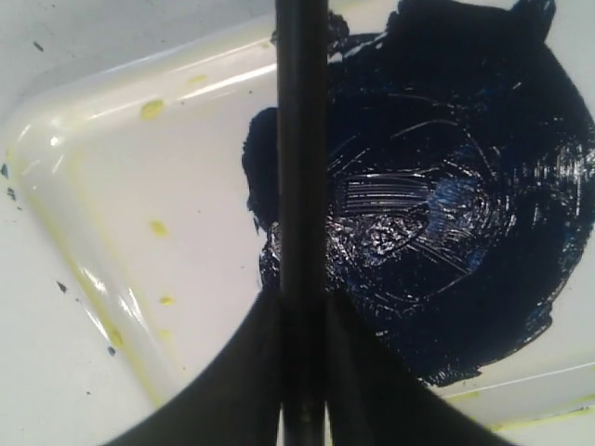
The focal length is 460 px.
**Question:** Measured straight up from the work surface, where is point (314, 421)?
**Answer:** about 0.086 m

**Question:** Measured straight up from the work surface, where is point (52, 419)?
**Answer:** about 0.000 m

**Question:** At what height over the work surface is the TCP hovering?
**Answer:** about 0.062 m

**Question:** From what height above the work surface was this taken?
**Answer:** about 0.159 m

